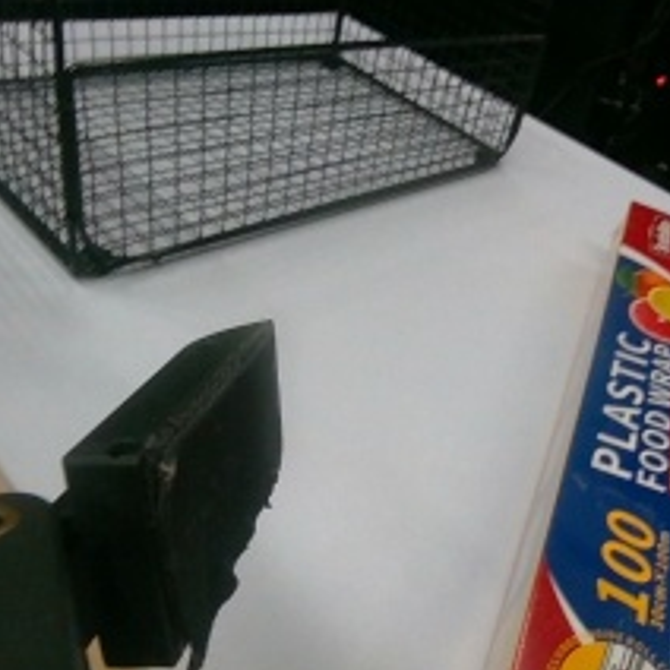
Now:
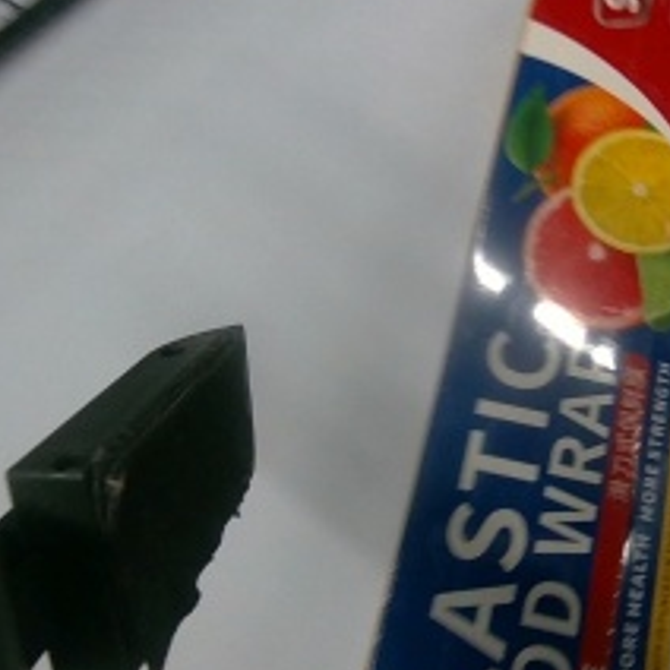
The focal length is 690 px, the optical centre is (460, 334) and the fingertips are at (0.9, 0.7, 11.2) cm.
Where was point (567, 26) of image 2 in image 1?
[638, 250]
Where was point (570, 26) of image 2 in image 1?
[639, 250]
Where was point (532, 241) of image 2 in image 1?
[632, 310]
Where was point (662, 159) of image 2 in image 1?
out of view
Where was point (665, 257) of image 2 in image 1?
out of view
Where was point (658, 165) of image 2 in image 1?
out of view
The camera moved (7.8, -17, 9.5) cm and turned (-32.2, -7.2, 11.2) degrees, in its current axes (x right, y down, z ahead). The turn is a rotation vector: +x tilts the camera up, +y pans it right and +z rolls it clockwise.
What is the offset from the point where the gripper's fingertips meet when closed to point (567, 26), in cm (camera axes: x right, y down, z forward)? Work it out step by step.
In image 1: (638, 250)
Lens distortion: small
With the camera's turn undone = (638, 250) rotated by (32.2, 7.2, -11.2) degrees = (733, -306)
Disparity in y = -306 − 26 = -332 px
Pixels from centre = -306 − 334 = -640 px
Depth = (focal length × move down − pixels from centre × move ahead) ÷ disparity = (690 × (-17) − (-640) × 9.5) ÷ (-332) = (-11730 − (-6080)) ÷ (-332) = -5650 ÷ (-332) = 17.0 cm
Right of the camera = (x − centre x) × depth ÷ focal length = (567 − 460) × 17.0 ÷ 690 = 2.6 cm
Down from the camera = (y − centre y) × depth ÷ focal length = (26 − 334) × 17.0 ÷ 690 = -7.6 cm
From the fingertips = (right, down, depth) − fingertips = (2.6, -7.6, 17.0) − (0.9, 0.7, 11.2) = (1.7, -8.3, 5.8) cm
Would the fingertips close on that exact spot? no
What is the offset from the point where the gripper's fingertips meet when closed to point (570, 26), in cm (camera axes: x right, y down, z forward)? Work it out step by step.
In image 1: (639, 250)
Lens distortion: small
With the camera's turn undone = (639, 250) rotated by (32.2, 7.2, -11.2) degrees = (734, -307)
Disparity in y = -307 − 26 = -333 px
Pixels from centre = -307 − 334 = -641 px
Depth = (focal length × move down − pixels from centre × move ahead) ÷ disparity = (690 × (-17) − (-641) × 9.5) ÷ (-333) = (-11730 − (-6089.5)) ÷ (-333) = -5640.5 ÷ (-333) = 16.9 cm
Right of the camera = (x − centre x) × depth ÷ focal length = (570 − 460) × 16.9 ÷ 690 = 2.7 cm
Down from the camera = (y − centre y) × depth ÷ focal length = (26 − 334) × 16.9 ÷ 690 = -7.5 cm
From the fingertips = (right, down, depth) − fingertips = (2.7, -7.5, 16.9) − (0.9, 0.7, 11.2) = (1.8, -8.2, 5.7) cm
Would the fingertips close on that exact spot? no
